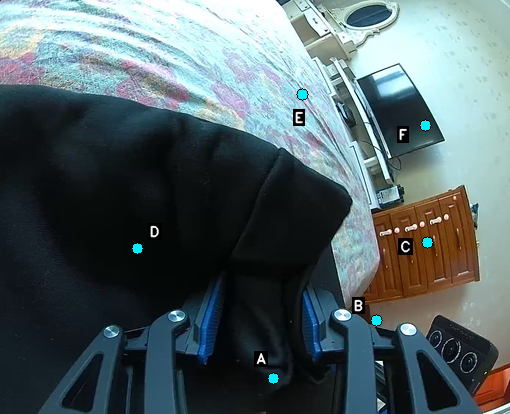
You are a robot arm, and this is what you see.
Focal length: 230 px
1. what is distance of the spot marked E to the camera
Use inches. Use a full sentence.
The camera sees the spot marked E at a depth of 20.3 in.
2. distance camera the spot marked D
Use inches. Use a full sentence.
Looking through the camera, the spot marked D is about 3.7 in away.
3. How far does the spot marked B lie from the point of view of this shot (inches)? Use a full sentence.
The z-distance from the camera to the spot marked B is 64.9 in.
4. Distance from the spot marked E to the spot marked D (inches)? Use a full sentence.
The Euclidean distance from the spot marked D to the spot marked E measures 21.7 in.
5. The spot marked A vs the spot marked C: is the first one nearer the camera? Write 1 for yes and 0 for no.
1
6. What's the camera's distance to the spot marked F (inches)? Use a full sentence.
Measured from the camera, the spot marked F is 51.7 in away.
